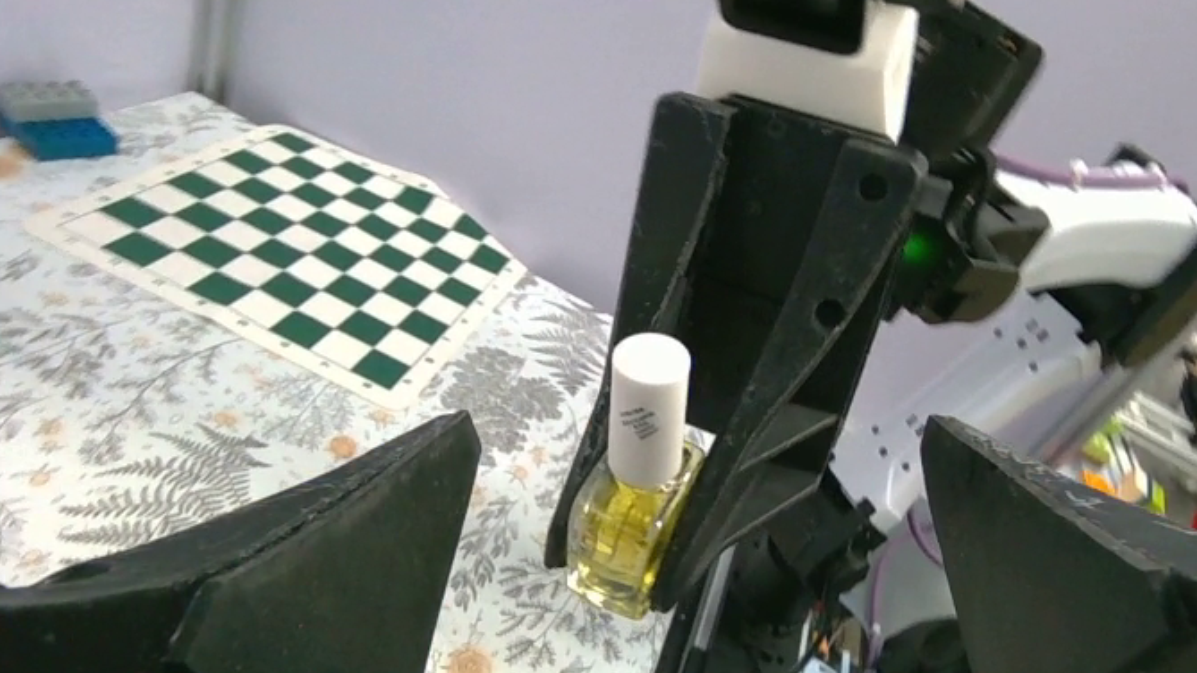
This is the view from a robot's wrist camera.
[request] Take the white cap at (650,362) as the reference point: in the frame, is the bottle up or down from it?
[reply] down
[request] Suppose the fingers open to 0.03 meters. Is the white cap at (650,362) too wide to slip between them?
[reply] no
